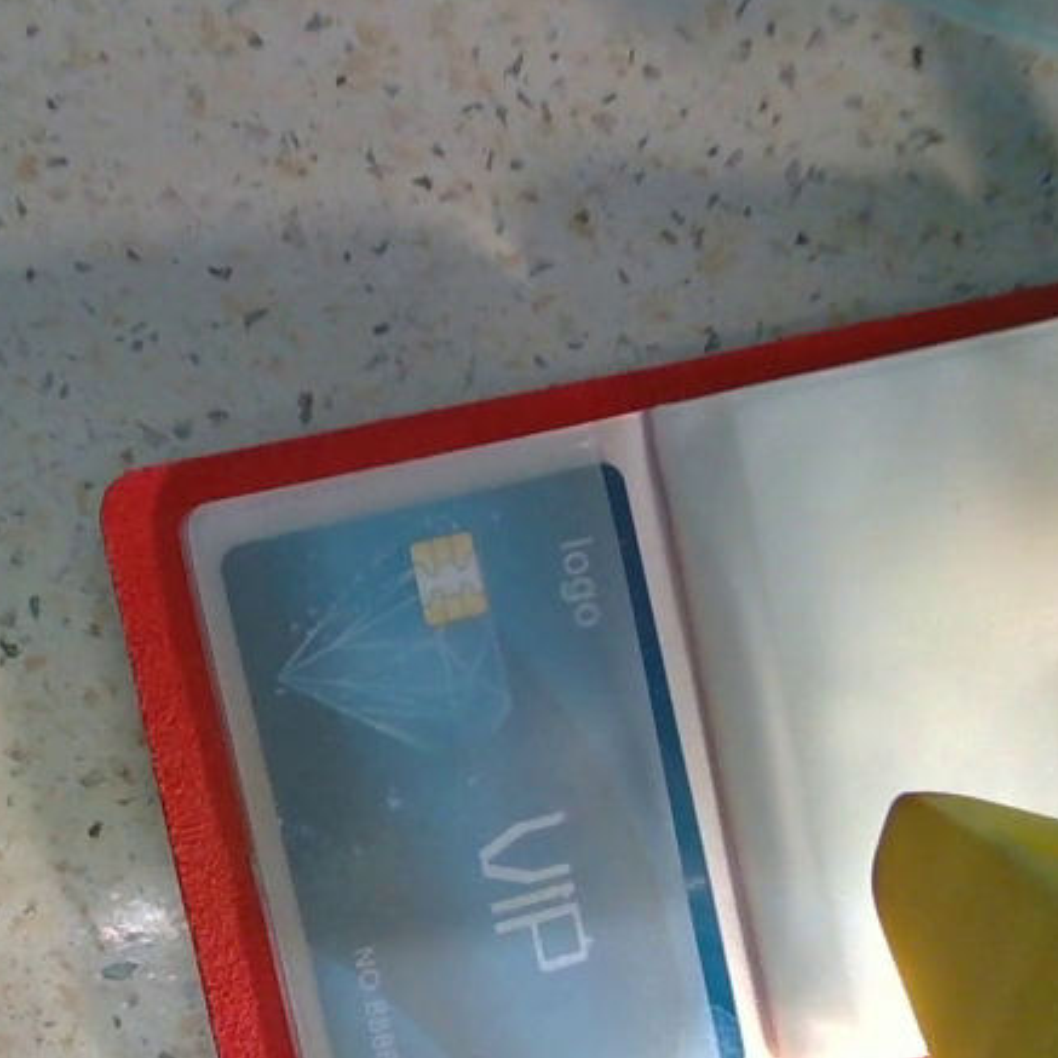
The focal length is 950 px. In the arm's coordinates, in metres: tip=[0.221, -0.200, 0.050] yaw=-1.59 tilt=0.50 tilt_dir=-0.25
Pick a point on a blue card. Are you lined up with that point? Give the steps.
Blue card: pixel (444, 788)
Where the gripper would land: (380, 762)
Gap right in the picture ≈ 0.009 m
Gap up in the picture ≈ -0.003 m
Picture right, in the arm's axes = (cos(yaw), sin(yaw)) = (cos(-1.59), sin(-1.59)) = (-0.019, -1.000)
Picture up, in the arm's axes = (-sin(yaw), cos(yaw)) = (1.000, -0.019)
Move = gap right * picture right + gap up * picture up = 0.009 * (-0.019, -1.000) + (-0.003) * (1.000, -0.019) = (-0.003, -0.009) m
Target = tip + move = (0.221, -0.200) + (-0.003, -0.009) = (0.218, -0.209) m
Distance to move = sqrt((-0.003)^2 + (-0.009)^2) = 0.009 m
Lined up (within 0.02 m)? 0.009 < 0.02, so yes
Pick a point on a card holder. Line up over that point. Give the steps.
Card holder: pixel (141, 642)
Where the gripper would land: (380, 762)
Gap right in the picture ≈ -0.031 m
Gap up in the picture ≈ 0.015 m
Picture right, in the arm's axes = (cos(yaw), sin(yaw)) = (cos(-1.59), sin(-1.59)) = (-0.019, -1.000)
Picture up, in the arm's axes = (-sin(yaw), cos(yaw)) = (1.000, -0.019)
Move = gap right * picture right + gap up * picture up = -0.031 * (-0.019, -1.000) + 0.015 * (1.000, -0.019) = (0.016, 0.031) m
Target = tip + move = (0.221, -0.200) + (0.016, 0.031) = (0.237, -0.169) m
Distance to move = sqrt(0.016^2 + 0.031^2) = 0.035 m
Lined up before the move (within 0.02 m)? 0.035 >= 0.02, so no
